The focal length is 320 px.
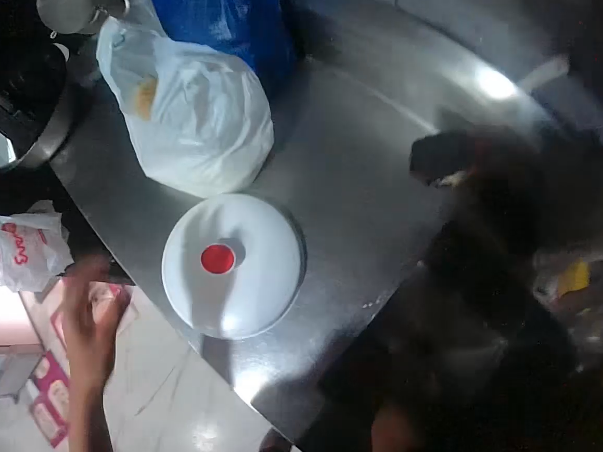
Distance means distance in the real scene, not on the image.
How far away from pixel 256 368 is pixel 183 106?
44.8cm

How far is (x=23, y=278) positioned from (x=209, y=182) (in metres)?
0.66

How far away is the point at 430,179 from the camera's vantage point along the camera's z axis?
0.59 m

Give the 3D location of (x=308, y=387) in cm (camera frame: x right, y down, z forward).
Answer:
(2.0, 28.2, 51.5)

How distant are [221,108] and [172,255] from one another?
0.29 meters

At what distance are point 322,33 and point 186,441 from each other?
1.71 metres

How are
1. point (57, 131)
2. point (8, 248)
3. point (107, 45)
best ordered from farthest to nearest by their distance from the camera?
point (57, 131), point (8, 248), point (107, 45)

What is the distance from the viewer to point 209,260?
1.732ft

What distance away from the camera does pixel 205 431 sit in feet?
4.06

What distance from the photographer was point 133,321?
4.748 feet

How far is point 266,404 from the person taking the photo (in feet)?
1.68

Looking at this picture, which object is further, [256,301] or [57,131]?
[57,131]

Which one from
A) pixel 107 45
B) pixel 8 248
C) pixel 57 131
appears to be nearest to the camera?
pixel 107 45

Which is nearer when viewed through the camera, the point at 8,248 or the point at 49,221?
the point at 8,248

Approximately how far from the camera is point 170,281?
22.13 inches

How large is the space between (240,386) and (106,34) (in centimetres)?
68.5

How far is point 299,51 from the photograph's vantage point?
23.17 inches

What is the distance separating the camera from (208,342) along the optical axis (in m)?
0.55

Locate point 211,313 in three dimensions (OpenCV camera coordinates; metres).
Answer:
(-0.159, 0.155, 0.540)

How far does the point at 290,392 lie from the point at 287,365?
5.1 cm

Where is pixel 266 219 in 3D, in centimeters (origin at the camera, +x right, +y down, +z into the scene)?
(-6.4, -1.1, 57.8)

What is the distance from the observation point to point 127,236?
25.37 inches

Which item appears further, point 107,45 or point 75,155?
point 75,155
